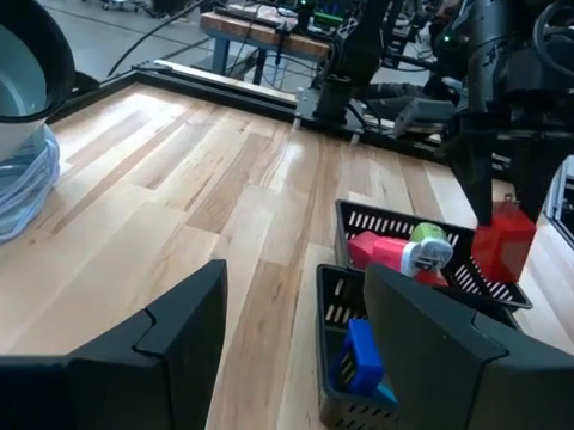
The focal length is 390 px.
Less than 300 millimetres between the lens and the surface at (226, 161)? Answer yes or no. no
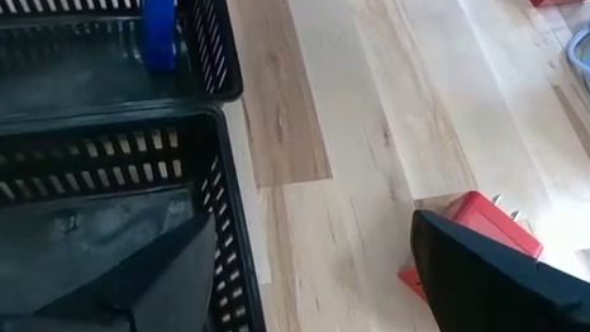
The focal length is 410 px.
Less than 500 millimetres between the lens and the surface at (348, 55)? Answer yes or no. yes
